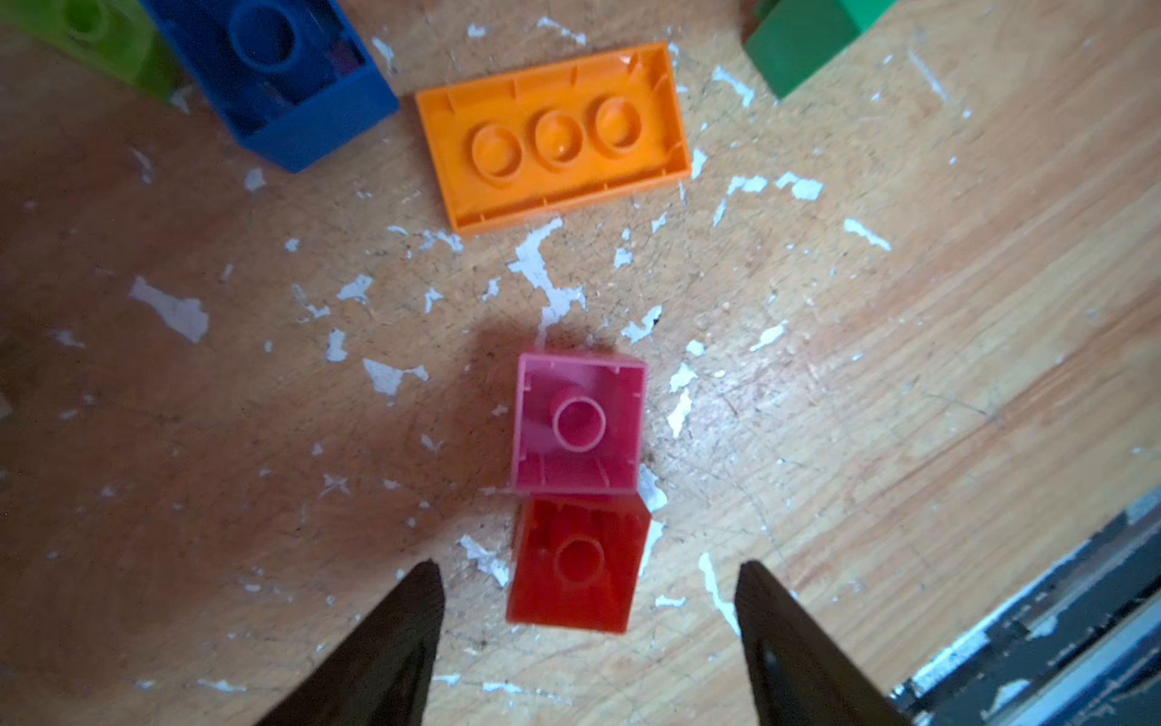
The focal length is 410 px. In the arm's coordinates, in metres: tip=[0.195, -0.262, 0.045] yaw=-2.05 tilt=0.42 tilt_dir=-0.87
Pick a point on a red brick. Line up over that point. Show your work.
Red brick: at (575, 564)
Going straight down, the gripper lands at: (579, 549)
Gap right in the picture ≈ -0.001 m
Gap up in the picture ≈ -0.004 m
Picture right, in the arm's axes = (cos(yaw), sin(yaw)) = (cos(-2.05), sin(-2.05)) = (-0.461, -0.887)
Picture up, in the arm's axes = (-sin(yaw), cos(yaw)) = (0.887, -0.461)
Move = gap right × picture right + gap up × picture up = -0.001 × (-0.461, -0.887) + (-0.004) × (0.887, -0.461) = (-0.003, 0.003) m
Goal = tip + move = (0.195, -0.262) + (-0.003, 0.003) = (0.192, -0.259) m
Length of the move = √((-0.003)² + 0.003²) = 0.004 m
Lined up to begin with (within 0.02 m)? 0.004 < 0.02, so yes
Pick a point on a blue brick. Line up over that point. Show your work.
Blue brick: at (282, 82)
Going straight down, the gripper lands at: (579, 549)
Gap right in the picture ≈ -0.065 m
Gap up in the picture ≈ 0.105 m
Picture right, in the arm's axes = (cos(yaw), sin(yaw)) = (cos(-2.05), sin(-2.05)) = (-0.461, -0.887)
Picture up, in the arm's axes = (-sin(yaw), cos(yaw)) = (0.887, -0.461)
Move = gap right × picture right + gap up × picture up = -0.065 × (-0.461, -0.887) + 0.105 × (0.887, -0.461) = (0.123, 0.009) m
Goal = tip + move = (0.195, -0.262) + (0.123, 0.009) = (0.318, -0.253) m
Length of the move = √(0.123² + 0.009²) = 0.123 m
Lined up to begin with (within 0.02 m)? 0.123 ≥ 0.02, so no
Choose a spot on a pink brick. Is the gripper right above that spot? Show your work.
Pink brick: at (577, 423)
Going straight down, the gripper lands at: (579, 549)
Gap right in the picture ≈ -0.001 m
Gap up in the picture ≈ 0.032 m
Picture right, in the arm's axes = (cos(yaw), sin(yaw)) = (cos(-2.05), sin(-2.05)) = (-0.461, -0.887)
Picture up, in the arm's axes = (-sin(yaw), cos(yaw)) = (0.887, -0.461)
Move = gap right × picture right + gap up × picture up = -0.001 × (-0.461, -0.887) + 0.032 × (0.887, -0.461) = (0.029, -0.014) m
Goal = tip + move = (0.195, -0.262) + (0.029, -0.014) = (0.224, -0.276) m
Length of the move = √(0.029² + (-0.014)²) = 0.032 m
Lined up (within 0.02 m)? 0.032 ≥ 0.02, so no
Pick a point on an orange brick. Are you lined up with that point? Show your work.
Orange brick: at (553, 137)
Going straight down, the gripper lands at: (579, 549)
Gap right in the picture ≈ -0.006 m
Gap up in the picture ≈ 0.102 m
Picture right, in the arm's axes = (cos(yaw), sin(yaw)) = (cos(-2.05), sin(-2.05)) = (-0.461, -0.887)
Picture up, in the arm's axes = (-sin(yaw), cos(yaw)) = (0.887, -0.461)
Move = gap right × picture right + gap up × picture up = -0.006 × (-0.461, -0.887) + 0.102 × (0.887, -0.461) = (0.093, -0.042) m
Goal = tip + move = (0.195, -0.262) + (0.093, -0.042) = (0.288, -0.304) m
Length of the move = √(0.093² + (-0.042)²) = 0.102 m
Lined up (within 0.02 m)? 0.102 ≥ 0.02, so no
